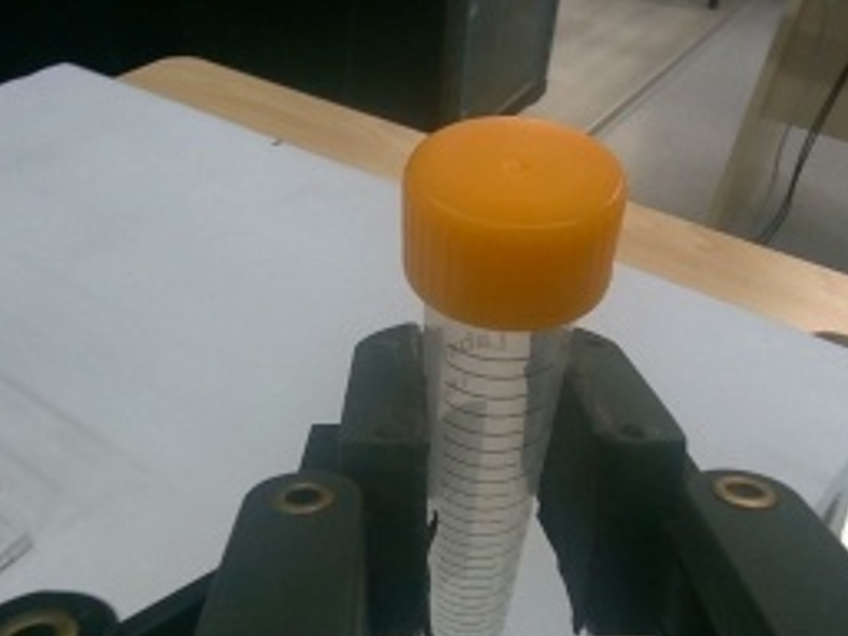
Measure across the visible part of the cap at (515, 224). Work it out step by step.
Physical span ≈ 2.0 cm
Edges: (515, 117), (515, 329)
Apparent span = 329 − 117 = 212 px
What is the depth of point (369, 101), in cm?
146.8
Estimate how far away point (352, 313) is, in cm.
34.0
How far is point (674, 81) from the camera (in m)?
2.327
